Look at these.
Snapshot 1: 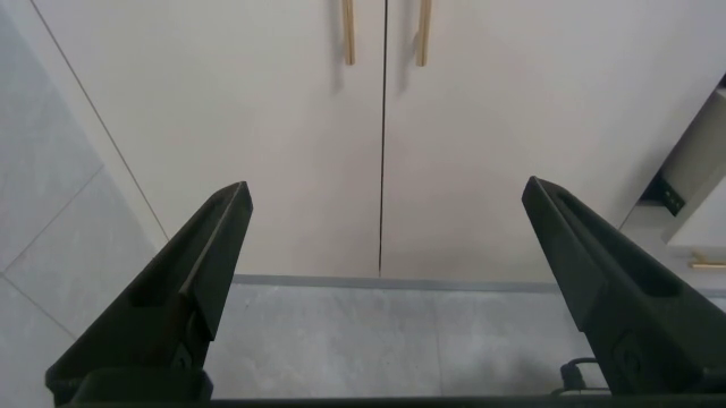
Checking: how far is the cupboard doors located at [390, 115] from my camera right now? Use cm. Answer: Somewhere near 46.3 cm.
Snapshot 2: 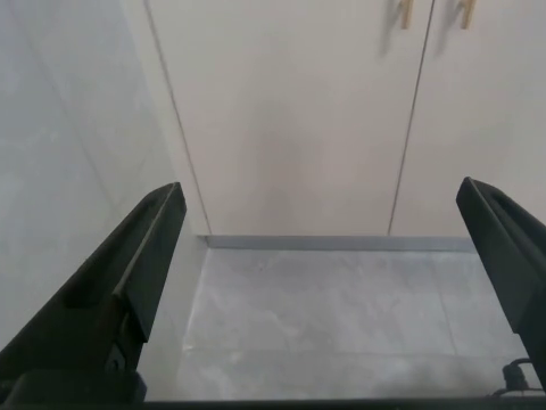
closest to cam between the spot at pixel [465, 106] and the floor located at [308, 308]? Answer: I'd say the spot at pixel [465, 106].
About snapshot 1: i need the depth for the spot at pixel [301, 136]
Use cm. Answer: That's 49.4 cm.
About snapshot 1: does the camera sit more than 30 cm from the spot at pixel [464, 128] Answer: yes
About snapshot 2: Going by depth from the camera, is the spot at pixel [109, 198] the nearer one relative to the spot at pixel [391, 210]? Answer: yes
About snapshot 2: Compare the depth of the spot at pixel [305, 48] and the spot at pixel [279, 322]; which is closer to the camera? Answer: Pretty sure it's the spot at pixel [305, 48].
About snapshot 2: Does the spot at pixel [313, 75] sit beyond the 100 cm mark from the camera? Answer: no
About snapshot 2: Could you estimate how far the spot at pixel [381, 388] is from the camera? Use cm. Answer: The spot at pixel [381, 388] sits about 67.6 cm away.
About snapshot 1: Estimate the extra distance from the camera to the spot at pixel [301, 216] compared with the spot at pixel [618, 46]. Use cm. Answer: Looks like 21.6 cm.
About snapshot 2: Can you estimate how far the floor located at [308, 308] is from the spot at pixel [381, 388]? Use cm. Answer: Best guess: 21.7 cm.
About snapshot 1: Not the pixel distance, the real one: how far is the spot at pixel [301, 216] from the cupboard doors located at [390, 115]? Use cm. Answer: Roughly 23.6 cm in a straight line.
